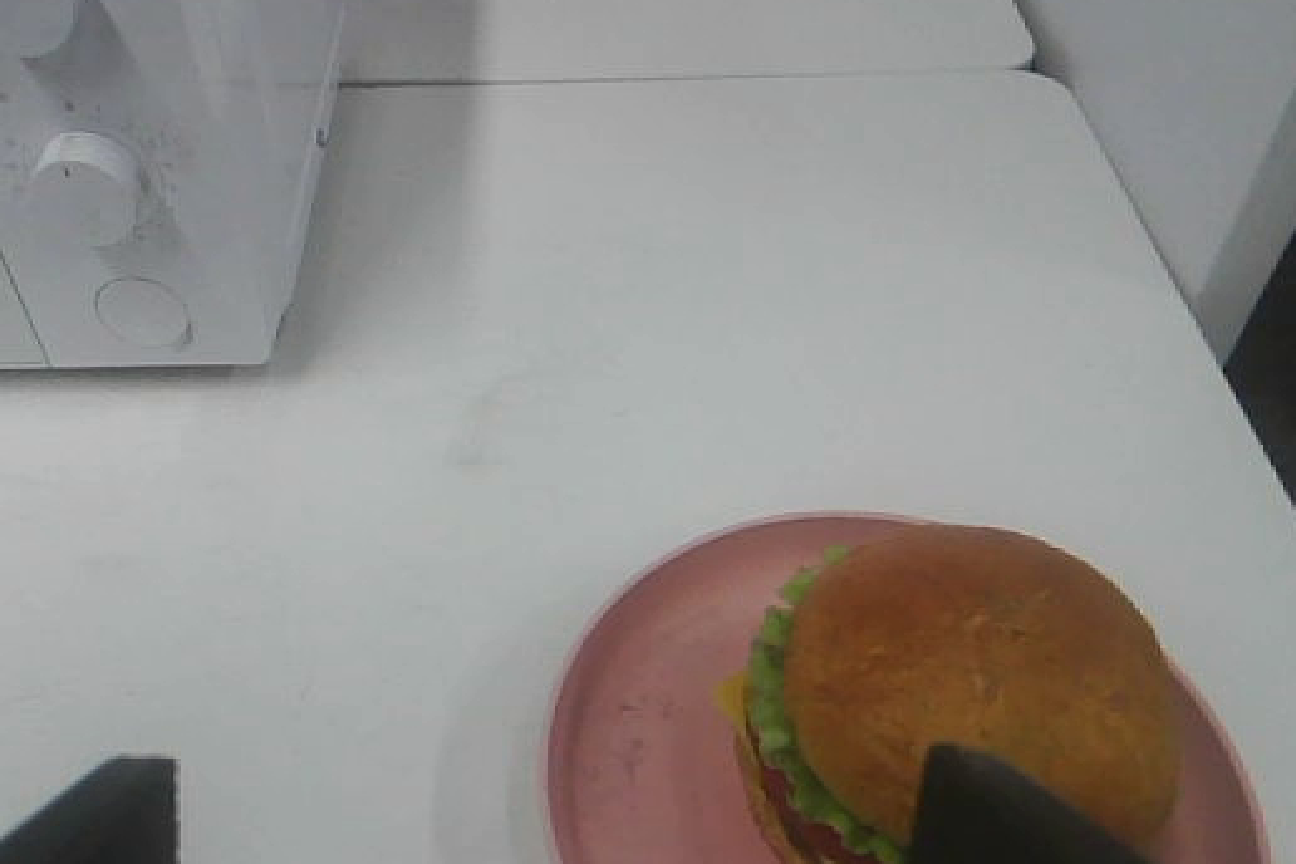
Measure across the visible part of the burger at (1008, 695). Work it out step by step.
True size ≈ 11.5 cm
Opposite edges: (750, 789), (1156, 642)
Size in pixels = √((1156 - 750)² + (789 - 642)²) = 432 px
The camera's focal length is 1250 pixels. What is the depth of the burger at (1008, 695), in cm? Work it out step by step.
Depth = focal length · true size / size in pixels = 1250 · 11.5 / 432 = 33.3 cm
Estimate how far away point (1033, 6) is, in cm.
71.6
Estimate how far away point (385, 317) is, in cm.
56.4
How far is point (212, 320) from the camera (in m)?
0.50
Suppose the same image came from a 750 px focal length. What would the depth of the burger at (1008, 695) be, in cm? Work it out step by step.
Depth = focal length · true size / size in pixels = 750 · 11.5 / 432 = 20.0 cm
